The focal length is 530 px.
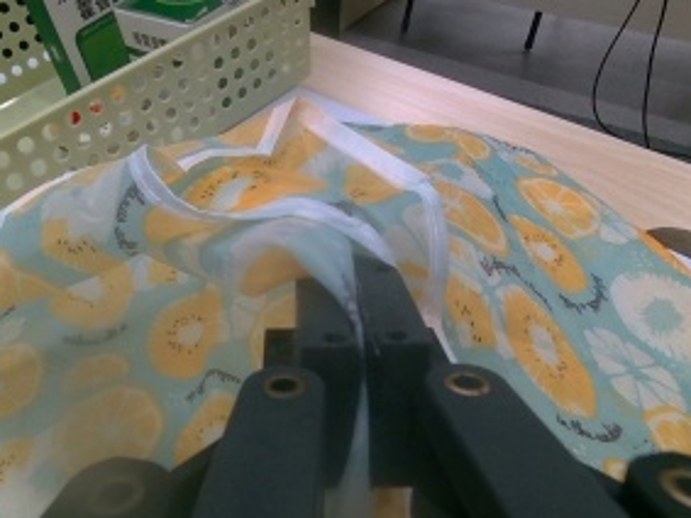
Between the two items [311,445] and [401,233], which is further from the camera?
[401,233]

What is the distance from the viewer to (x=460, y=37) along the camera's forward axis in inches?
71.09

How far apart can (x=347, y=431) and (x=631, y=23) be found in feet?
4.860

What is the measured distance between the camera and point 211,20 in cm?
34.8

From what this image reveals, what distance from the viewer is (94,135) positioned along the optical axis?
299 millimetres

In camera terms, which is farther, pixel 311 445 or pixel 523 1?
pixel 523 1

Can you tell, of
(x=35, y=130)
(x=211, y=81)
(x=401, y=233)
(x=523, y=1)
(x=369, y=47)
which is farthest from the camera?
(x=369, y=47)

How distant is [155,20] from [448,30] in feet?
5.533

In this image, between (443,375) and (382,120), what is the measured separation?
1.174 feet

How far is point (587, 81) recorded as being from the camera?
1576 millimetres

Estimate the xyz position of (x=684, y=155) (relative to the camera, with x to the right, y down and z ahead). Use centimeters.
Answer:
(80.6, -24.7, 134.7)

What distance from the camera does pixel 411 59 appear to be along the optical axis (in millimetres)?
1743

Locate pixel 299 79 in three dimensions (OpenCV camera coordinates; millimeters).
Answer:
(-37, -142, 420)

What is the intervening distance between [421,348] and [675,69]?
1.828m

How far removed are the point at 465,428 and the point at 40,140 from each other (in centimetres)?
29.0

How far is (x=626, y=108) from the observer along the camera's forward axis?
4.860ft

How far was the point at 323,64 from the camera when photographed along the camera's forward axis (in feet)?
1.542

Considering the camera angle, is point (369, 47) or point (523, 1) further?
point (369, 47)

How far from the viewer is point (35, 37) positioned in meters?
0.426

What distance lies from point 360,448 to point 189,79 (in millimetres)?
309

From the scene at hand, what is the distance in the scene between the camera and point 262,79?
38.8 centimetres

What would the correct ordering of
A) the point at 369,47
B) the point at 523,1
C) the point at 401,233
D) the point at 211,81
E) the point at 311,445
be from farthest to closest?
the point at 369,47 > the point at 523,1 > the point at 211,81 > the point at 401,233 > the point at 311,445

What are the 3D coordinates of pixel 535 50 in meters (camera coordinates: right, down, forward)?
(0.584, -0.646, 1.711)
